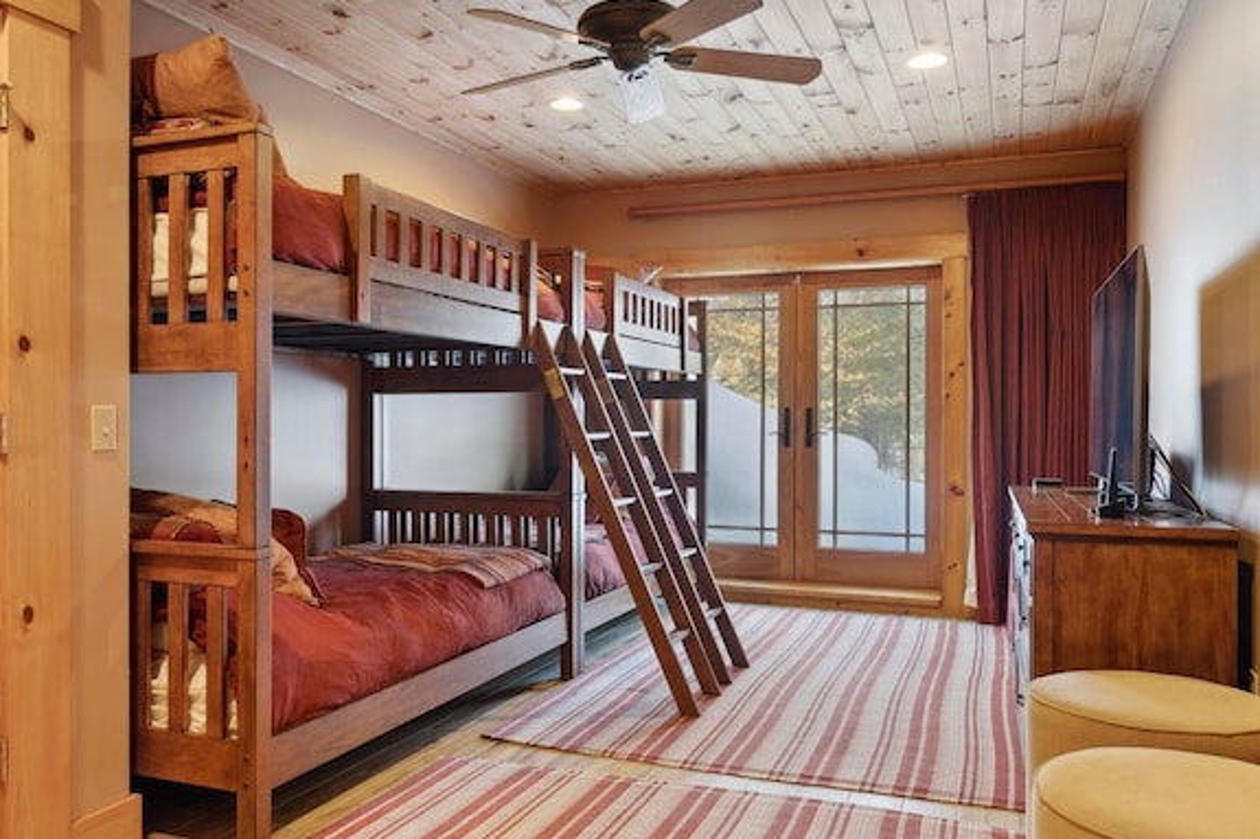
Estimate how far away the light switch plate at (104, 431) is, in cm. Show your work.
Endpoints: (104, 405), (103, 453)
Actual span: about 11.7 cm
Span in pixels = sqrt((104 - 103)^2 + (453 - 405)^2) = 48 px
Focal length: about 1010 px
Distance from the camera = focal length * actual span / span in pixels = 1010 * 11.7 / 48 = 246.2 cm
